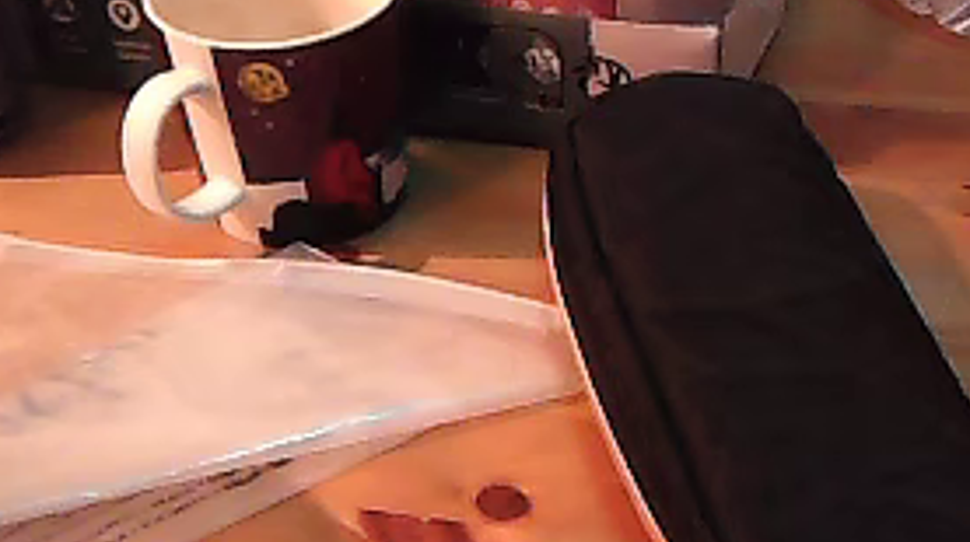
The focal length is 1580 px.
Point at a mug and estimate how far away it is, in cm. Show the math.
Position in the image: (309, 127)
Edge pixels: (145, 85), (400, 85)
Apparent size = 400 − 145 = 255 px
True size ≈ 8.2 cm
Distance = focal length × true size ÷ apparent size = 1580 × 8.2 ÷ 255 = 50.8 cm
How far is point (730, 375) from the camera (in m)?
0.413
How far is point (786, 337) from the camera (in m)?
0.422
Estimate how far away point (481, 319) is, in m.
0.496
